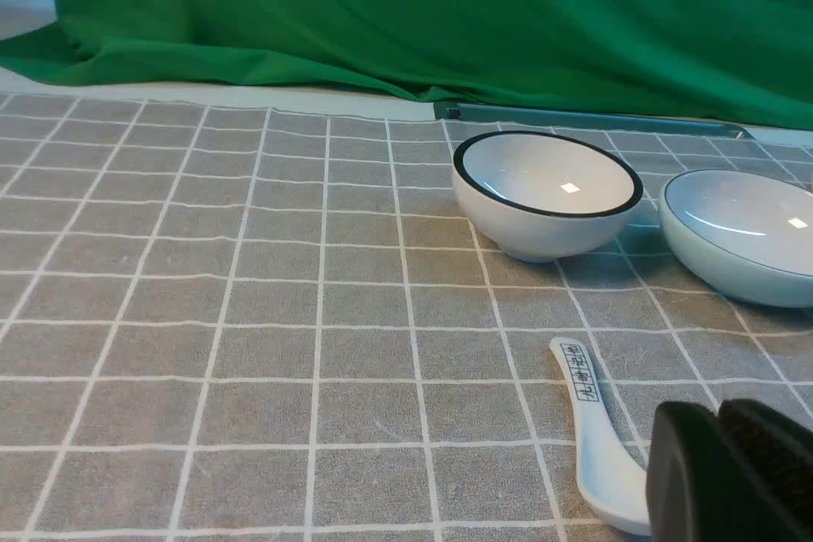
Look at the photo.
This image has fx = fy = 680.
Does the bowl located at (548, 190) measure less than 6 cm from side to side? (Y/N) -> N.
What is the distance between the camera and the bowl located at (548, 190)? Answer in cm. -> 44.7
